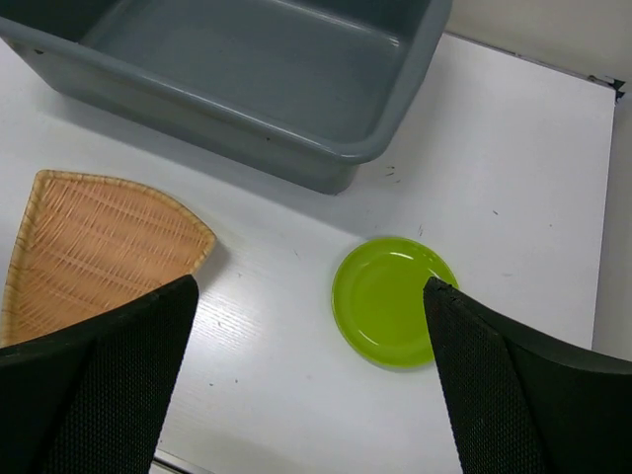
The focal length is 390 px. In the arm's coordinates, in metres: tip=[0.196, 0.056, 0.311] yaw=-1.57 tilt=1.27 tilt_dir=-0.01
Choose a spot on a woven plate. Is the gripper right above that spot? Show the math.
Woven plate: pixel (102, 241)
Spot straight below the gripper: (307, 357)
Error right in the picture ≈ -0.242 m
Error up in the picture ≈ 0.124 m
Picture right, in the arm's axes = (cos(yaw), sin(yaw)) = (cos(-1.57), sin(-1.57)) = (0.001, -1.000)
Picture up, in the arm's axes = (-sin(yaw), cos(yaw)) = (1.000, 0.001)
Move = error right · picture right + error up · picture up = -0.242 · (0.001, -1.000) + 0.124 · (1.000, 0.001) = (0.124, 0.242) m
Goal = tip + move = (0.196, 0.056) + (0.124, 0.242) = (0.320, 0.298) m
Length of the move = √(0.124² + 0.242²) = 0.272 m
Lined up (within 0.02 m)? 0.272 ≥ 0.02, so no
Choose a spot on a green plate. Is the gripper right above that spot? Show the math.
Green plate: pixel (380, 278)
Spot straight below the gripper: (307, 357)
Error right in the picture ≈ 0.084 m
Error up in the picture ≈ 0.090 m
Picture right, in the arm's axes = (cos(yaw), sin(yaw)) = (cos(-1.57), sin(-1.57)) = (0.001, -1.000)
Picture up, in the arm's axes = (-sin(yaw), cos(yaw)) = (1.000, 0.001)
Move = error right · picture right + error up · picture up = 0.084 · (0.001, -1.000) + 0.090 · (1.000, 0.001) = (0.090, -0.084) m
Goal = tip + move = (0.196, 0.056) + (0.090, -0.084) = (0.286, -0.028) m
Length of the move = √(0.090² + (-0.084)²) = 0.123 m
Lined up (within 0.02 m)? 0.123 ≥ 0.02, so no
